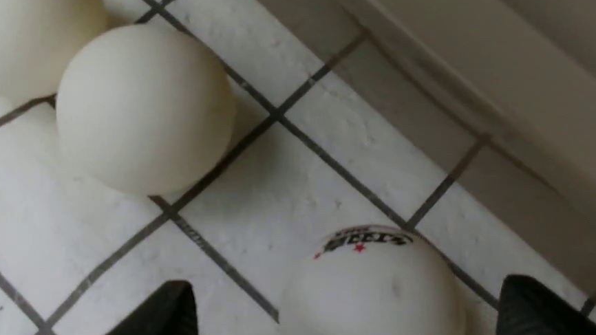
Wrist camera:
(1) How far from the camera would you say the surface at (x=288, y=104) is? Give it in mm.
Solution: 176 mm
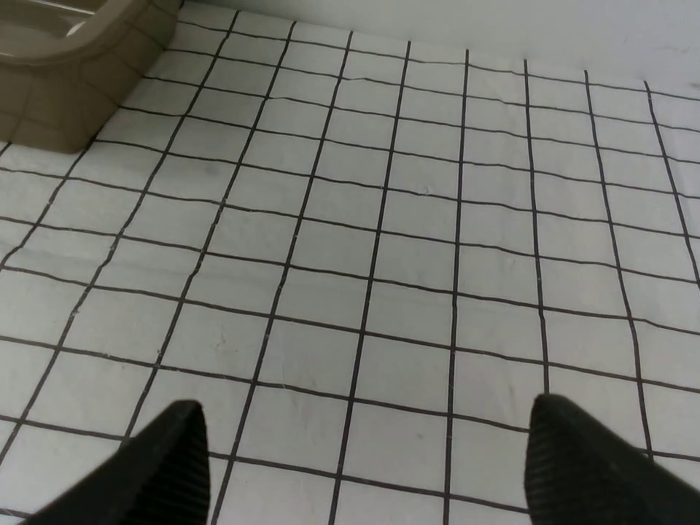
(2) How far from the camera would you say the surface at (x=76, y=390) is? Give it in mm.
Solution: 309 mm
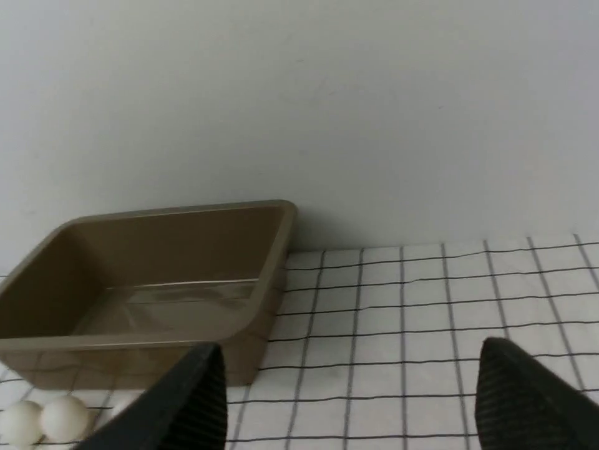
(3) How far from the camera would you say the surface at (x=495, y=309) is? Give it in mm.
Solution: 544 mm
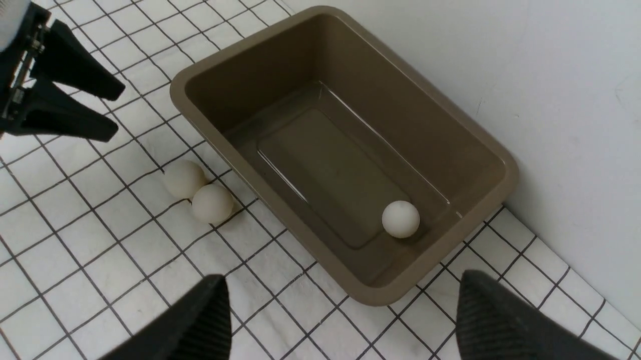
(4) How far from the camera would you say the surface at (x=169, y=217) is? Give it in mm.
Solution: 471 mm
